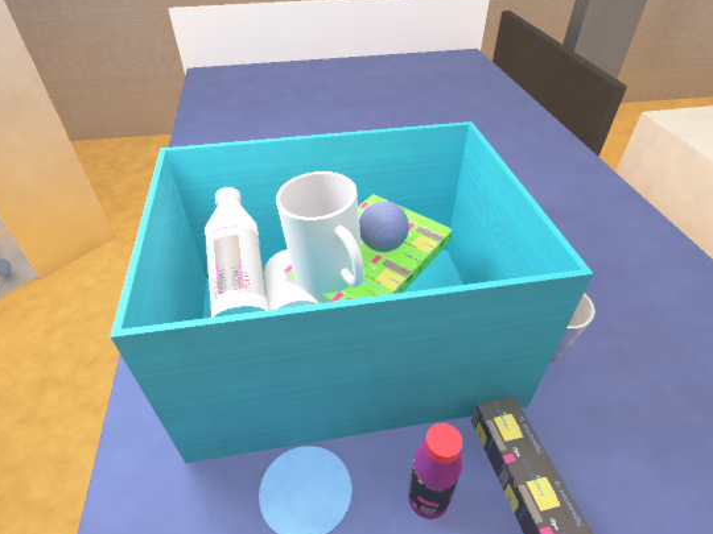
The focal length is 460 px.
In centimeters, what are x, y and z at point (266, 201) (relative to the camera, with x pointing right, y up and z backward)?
(-12.5, 9.1, -63.5)

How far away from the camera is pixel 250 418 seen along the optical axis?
459mm

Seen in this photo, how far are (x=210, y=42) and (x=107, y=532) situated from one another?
51.13 inches

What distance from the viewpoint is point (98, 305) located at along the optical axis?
1.789m

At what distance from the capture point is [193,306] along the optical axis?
0.601m

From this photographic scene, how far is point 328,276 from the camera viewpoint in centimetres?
46.2

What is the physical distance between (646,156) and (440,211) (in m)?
1.059

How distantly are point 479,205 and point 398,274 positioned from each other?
0.593ft

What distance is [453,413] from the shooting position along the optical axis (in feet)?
1.726

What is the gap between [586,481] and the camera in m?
0.482

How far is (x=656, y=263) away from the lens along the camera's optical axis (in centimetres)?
73.7

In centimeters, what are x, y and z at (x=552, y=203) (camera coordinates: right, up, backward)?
(36.4, 11.7, -86.0)

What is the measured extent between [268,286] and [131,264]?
0.542 ft

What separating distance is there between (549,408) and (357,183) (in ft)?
1.244

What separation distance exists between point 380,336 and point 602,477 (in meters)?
0.301

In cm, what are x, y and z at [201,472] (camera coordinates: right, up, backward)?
(-16.8, -22.3, -48.9)

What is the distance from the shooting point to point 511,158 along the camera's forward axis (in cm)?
98.2

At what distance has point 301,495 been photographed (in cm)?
46.8
